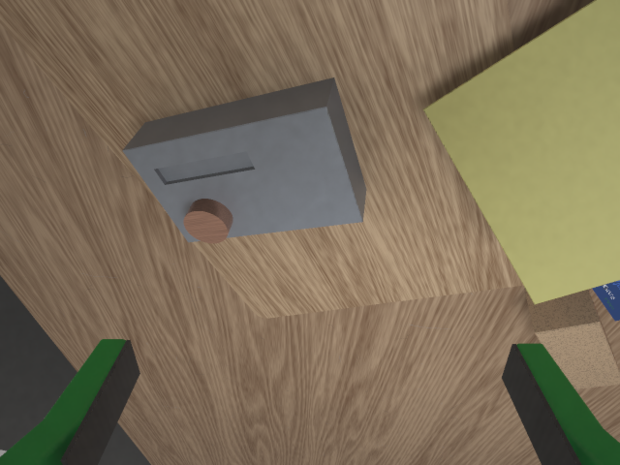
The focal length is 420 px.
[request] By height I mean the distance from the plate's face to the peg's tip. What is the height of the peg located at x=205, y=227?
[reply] 1.1 centimeters.
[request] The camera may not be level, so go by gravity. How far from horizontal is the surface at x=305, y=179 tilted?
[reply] 0 deg.
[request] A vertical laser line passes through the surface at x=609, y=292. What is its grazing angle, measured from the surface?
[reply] 90 deg.
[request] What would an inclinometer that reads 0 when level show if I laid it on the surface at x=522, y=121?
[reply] 28 deg.
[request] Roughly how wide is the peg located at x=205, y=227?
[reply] 2.7 centimeters.
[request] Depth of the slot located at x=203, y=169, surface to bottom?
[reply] 0.3 centimeters.
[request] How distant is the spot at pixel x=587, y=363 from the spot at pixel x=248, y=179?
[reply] 26.5 centimeters.
